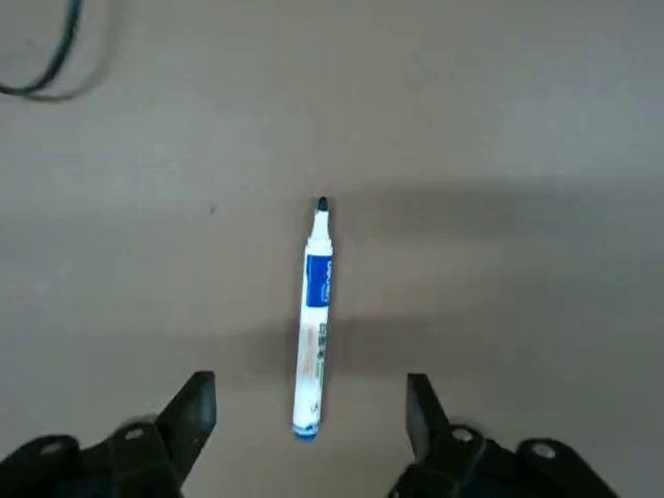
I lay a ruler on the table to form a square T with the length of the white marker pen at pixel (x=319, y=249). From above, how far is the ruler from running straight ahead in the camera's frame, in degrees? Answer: 86°
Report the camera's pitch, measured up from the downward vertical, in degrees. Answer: 8°
